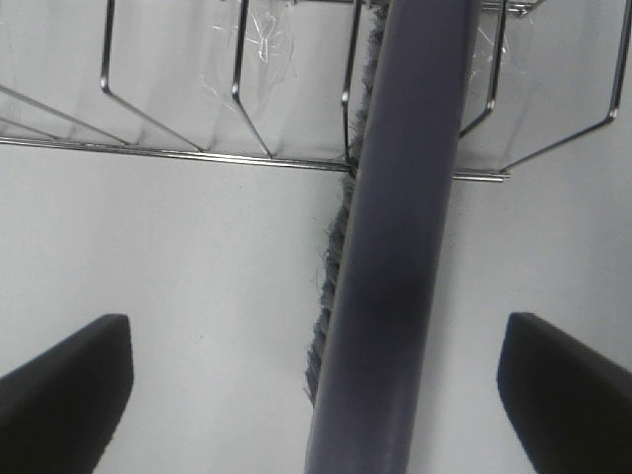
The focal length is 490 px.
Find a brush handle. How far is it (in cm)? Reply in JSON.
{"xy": [395, 247], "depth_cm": 14.7}
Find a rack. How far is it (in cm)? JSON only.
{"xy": [238, 118], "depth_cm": 25.4}
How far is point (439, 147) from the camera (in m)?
0.150
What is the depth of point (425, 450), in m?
0.252
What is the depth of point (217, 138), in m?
0.255
